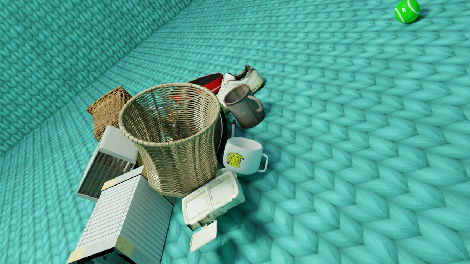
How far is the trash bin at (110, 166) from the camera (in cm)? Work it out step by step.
Opposite edges: (120, 129), (85, 198)
Real size ≈ 25.3 cm
Size in the image = √((120 - 85)² + (198 - 129)²) = 77 px
Focal length ≈ 340 px
Distance from the camera = focal length · real size / size in the image = 340 · 25.3 / 77 = 111.7 cm
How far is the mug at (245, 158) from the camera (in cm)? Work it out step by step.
Opposite edges: (223, 157), (268, 157)
Real size ≈ 11.3 cm
Size in the image = 268 - 223 = 45 px
Distance from the camera = focal length · real size / size in the image = 340 · 11.3 / 45 = 85.4 cm
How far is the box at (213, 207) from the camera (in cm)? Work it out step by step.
Opposite edges: (224, 168), (191, 251)
Real size ≈ 19.4 cm
Size in the image = √((224 - 191)² + (251 - 168)²) = 89 px
Distance from the camera = focal length · real size / size in the image = 340 · 19.4 / 89 = 74.1 cm
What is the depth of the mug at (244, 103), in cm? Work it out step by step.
Opposite edges: (232, 88), (258, 124)
Real size ≈ 13.1 cm
Size in the image = √((258 - 232)² + (124 - 88)²) = 44 px
Distance from the camera = focal length · real size / size in the image = 340 · 13.1 / 44 = 101.2 cm
